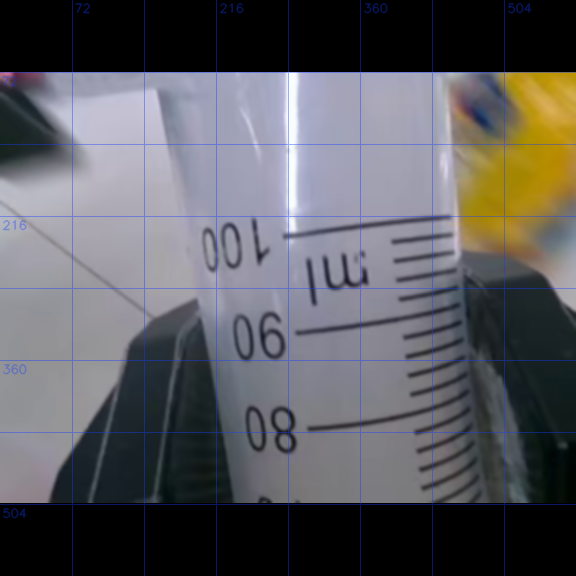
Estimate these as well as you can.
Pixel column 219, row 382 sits 8cm from the camera.
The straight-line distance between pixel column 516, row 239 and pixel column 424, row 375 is 30cm.
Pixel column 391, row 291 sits 8cm from the camera.
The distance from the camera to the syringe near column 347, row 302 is 8cm.
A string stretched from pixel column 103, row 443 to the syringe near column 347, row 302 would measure 3cm.
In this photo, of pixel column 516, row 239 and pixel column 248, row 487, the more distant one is pixel column 516, row 239.
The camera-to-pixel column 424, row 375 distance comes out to 8cm.
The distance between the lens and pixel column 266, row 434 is 8cm.
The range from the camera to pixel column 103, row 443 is 7cm.
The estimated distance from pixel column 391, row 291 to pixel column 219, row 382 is 2cm.
